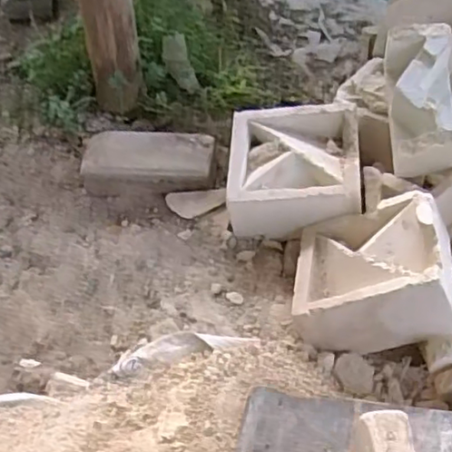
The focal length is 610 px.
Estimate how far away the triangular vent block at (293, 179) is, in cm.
97.7
